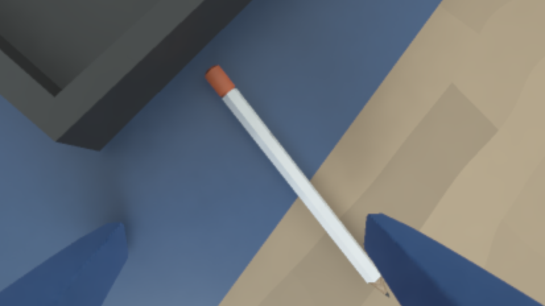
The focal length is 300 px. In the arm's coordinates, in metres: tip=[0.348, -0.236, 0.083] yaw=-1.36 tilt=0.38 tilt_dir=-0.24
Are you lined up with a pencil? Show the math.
Pencil: at (294, 176)
Going straight down, the gripper lands at: (240, 229)
Offset right in the picture ≈ 0.020 m
Offset up in the picture ≈ 0.019 m
Picture right, in the arm's axes = (cos(yaw), sin(yaw)) = (cos(-1.36), sin(-1.36)) = (0.209, -0.978)
Picture up, in the arm's axes = (-sin(yaw), cos(yaw)) = (0.978, 0.209)
Move = offset right × picture right + offset up × picture up = 0.020 × (0.209, -0.978) + 0.019 × (0.978, 0.209) = (0.023, -0.016) m
Goal = tip + move = (0.348, -0.236) + (0.023, -0.016) = (0.371, -0.252) m
Distance to move = √(0.023² + (-0.016)²) = 0.028 m
Lined up (within 0.02 m)? 0.028 ≥ 0.02, so no
